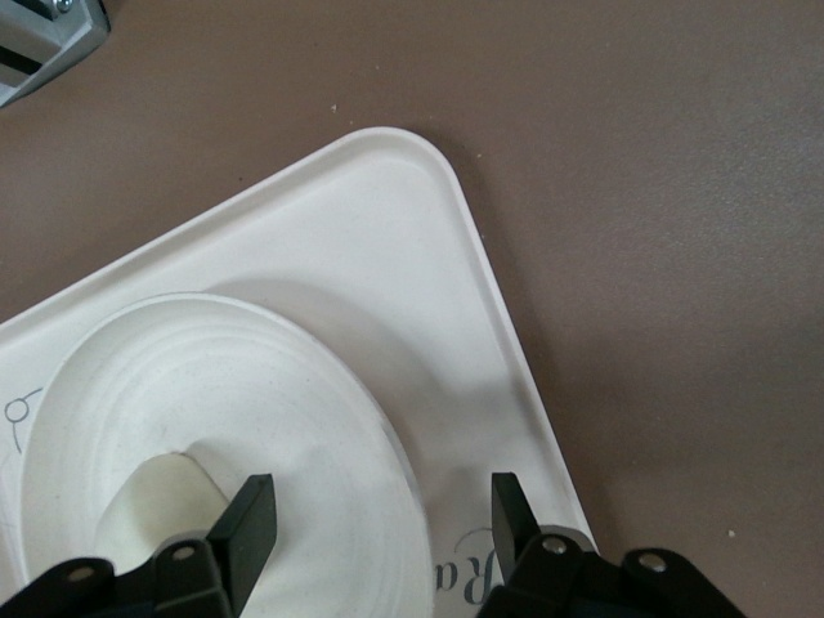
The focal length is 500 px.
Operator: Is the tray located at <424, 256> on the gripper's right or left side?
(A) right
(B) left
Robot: (A)
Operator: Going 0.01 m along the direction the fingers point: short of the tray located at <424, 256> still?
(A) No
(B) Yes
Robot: (B)
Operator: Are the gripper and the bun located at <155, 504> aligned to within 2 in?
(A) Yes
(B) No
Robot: (B)
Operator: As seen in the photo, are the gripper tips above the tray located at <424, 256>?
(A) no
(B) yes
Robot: (A)
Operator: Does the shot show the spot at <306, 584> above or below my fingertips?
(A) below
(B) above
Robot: (A)
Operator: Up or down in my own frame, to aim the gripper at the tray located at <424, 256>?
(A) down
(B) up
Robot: (B)
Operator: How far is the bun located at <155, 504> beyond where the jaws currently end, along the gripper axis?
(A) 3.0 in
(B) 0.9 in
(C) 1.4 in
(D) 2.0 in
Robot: (B)
